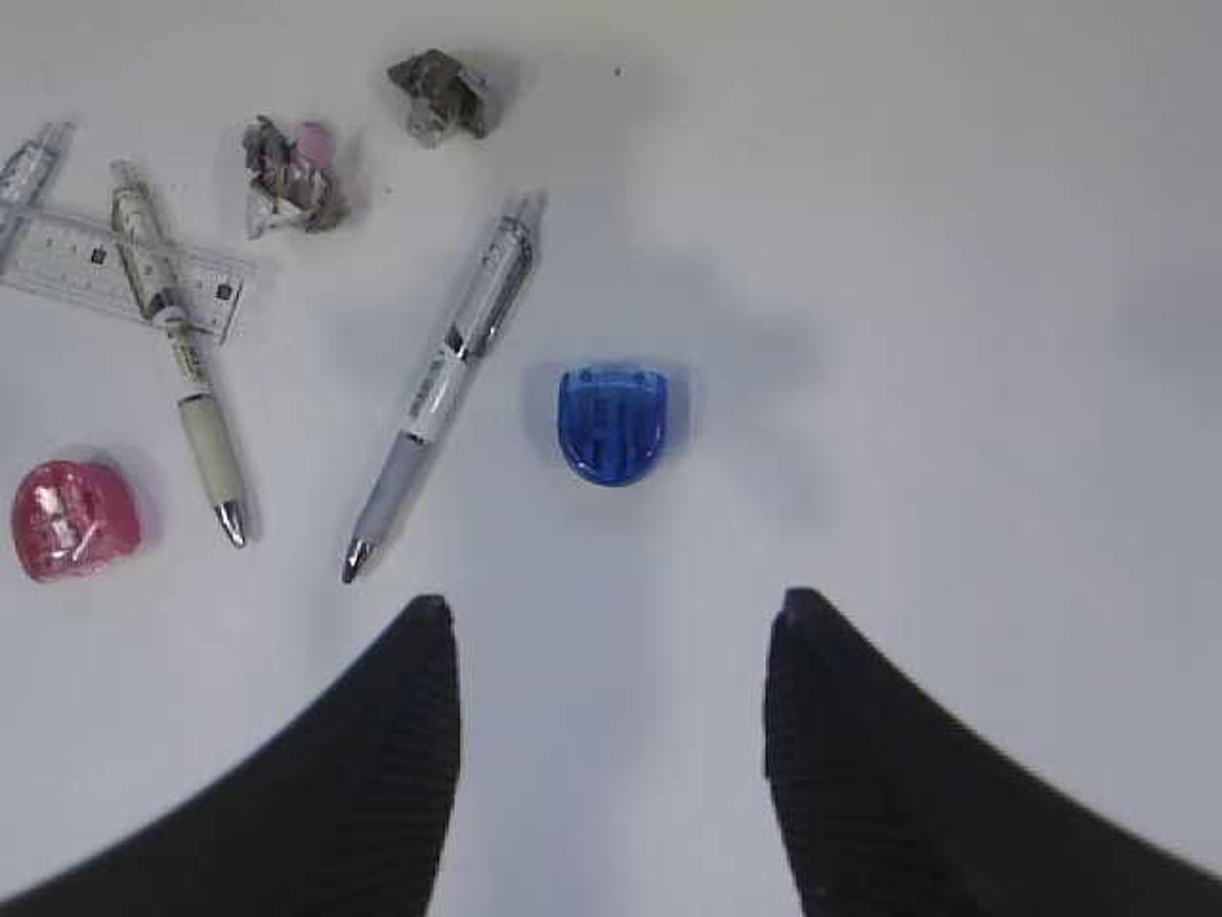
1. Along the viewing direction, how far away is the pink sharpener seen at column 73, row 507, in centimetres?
Depth: 32.6 centimetres.
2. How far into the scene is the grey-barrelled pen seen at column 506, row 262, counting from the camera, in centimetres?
About 33.0 centimetres from the camera.
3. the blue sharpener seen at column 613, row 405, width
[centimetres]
I'd put it at 3.6 centimetres.
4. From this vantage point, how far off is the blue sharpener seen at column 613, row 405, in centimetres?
Looks like 31.3 centimetres.
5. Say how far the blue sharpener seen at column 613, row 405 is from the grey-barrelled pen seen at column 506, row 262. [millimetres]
approx 65 millimetres
